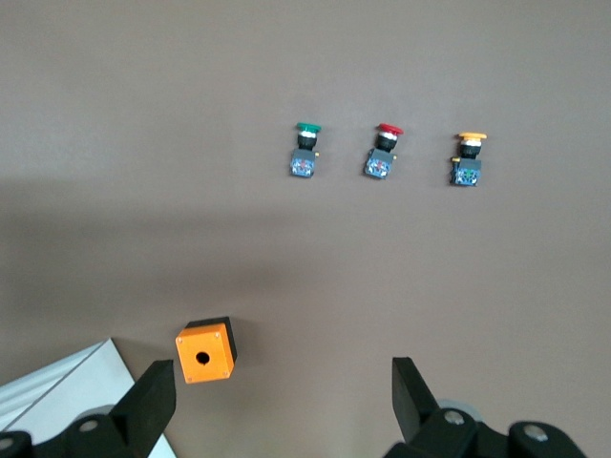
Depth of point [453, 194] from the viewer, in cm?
The camera is 58.1 cm from point [453, 194].
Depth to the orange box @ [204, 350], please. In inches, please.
It's about 22.3 in away.
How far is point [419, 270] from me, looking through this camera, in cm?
Somewhere near 60.4 cm.
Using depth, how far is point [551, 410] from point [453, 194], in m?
About 0.428 m.
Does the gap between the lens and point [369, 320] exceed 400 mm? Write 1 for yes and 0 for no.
1
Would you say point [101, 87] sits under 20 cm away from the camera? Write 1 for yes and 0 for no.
0
